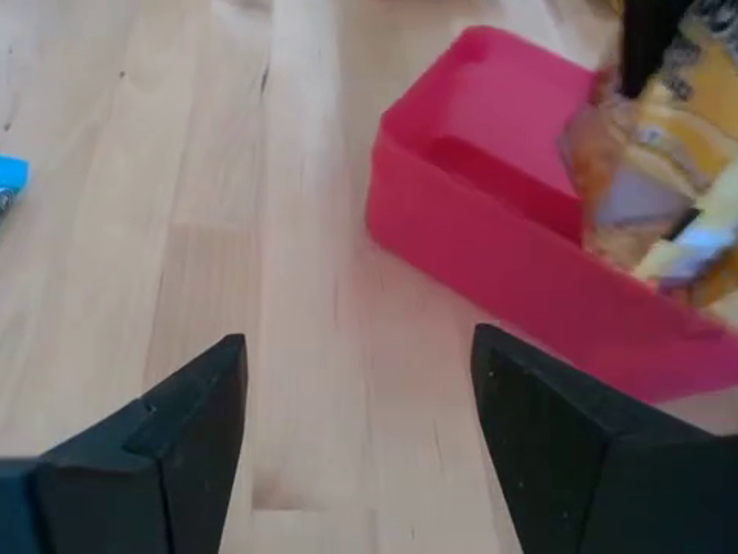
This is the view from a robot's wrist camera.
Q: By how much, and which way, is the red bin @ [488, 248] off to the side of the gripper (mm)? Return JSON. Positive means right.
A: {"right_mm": 68}
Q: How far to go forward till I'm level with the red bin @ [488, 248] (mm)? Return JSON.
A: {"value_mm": 107}
